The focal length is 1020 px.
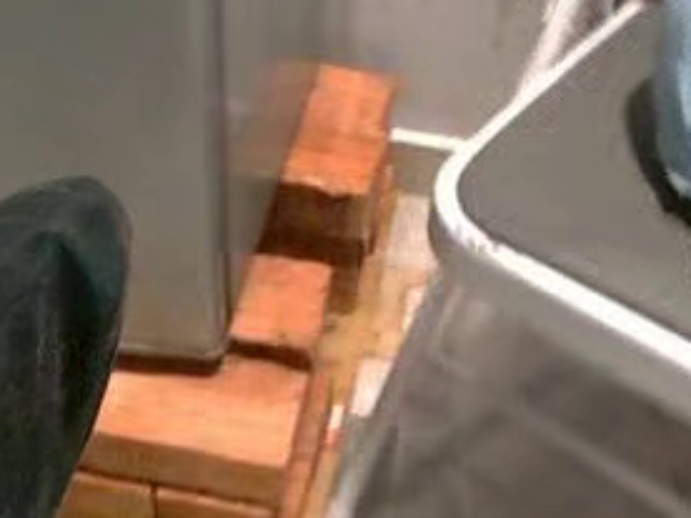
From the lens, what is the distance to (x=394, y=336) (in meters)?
1.023

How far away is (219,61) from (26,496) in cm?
53.3

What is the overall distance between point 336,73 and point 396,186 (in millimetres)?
184

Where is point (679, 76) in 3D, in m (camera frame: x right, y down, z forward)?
(0.197, -0.108, 0.582)

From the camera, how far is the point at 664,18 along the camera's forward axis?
0.597m

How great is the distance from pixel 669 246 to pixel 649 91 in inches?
6.37

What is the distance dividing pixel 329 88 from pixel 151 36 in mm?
461

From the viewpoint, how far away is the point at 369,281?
3.491 feet

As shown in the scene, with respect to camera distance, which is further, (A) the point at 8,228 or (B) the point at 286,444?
(B) the point at 286,444

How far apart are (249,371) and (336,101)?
12.59 inches

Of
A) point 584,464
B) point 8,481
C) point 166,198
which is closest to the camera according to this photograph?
point 8,481

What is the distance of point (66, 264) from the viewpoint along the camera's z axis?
0.085 metres

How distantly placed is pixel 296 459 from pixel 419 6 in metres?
0.461

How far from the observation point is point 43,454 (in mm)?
85

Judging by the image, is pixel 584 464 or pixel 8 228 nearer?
pixel 8 228

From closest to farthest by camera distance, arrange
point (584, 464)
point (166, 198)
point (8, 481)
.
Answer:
point (8, 481)
point (166, 198)
point (584, 464)

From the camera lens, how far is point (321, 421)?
91.7 centimetres

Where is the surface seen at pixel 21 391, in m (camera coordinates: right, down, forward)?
(-0.024, 0.010, 0.077)

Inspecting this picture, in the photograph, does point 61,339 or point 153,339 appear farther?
point 153,339

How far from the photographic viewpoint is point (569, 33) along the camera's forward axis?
2.414 feet

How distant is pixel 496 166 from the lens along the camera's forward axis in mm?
630

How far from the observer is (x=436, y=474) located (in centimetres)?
93.5

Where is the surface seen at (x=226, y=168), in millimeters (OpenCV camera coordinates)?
(-79, -61, 666)
